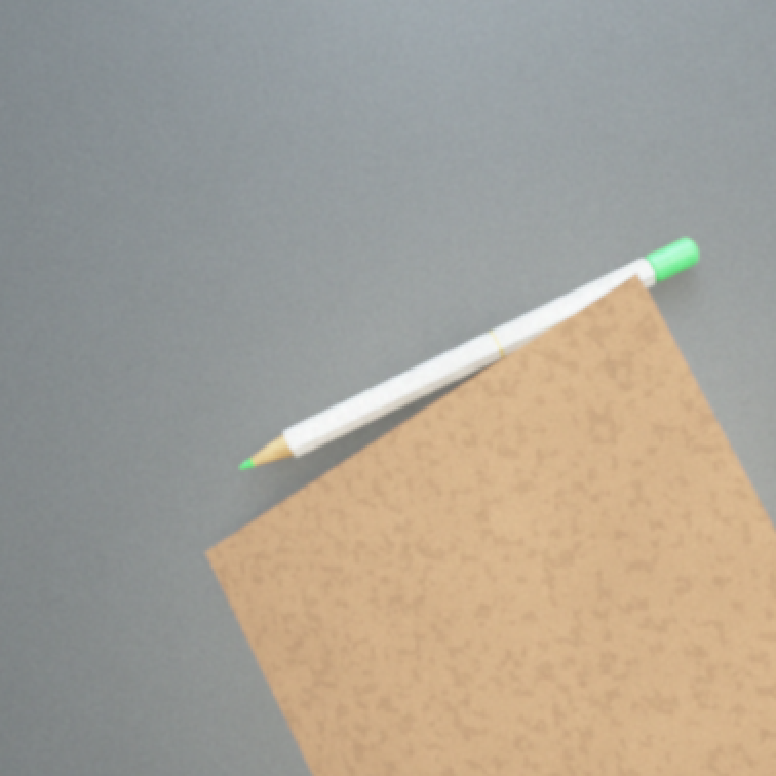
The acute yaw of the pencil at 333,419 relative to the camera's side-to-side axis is 26°.
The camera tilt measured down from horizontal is 79°.
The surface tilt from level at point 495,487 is 39°.
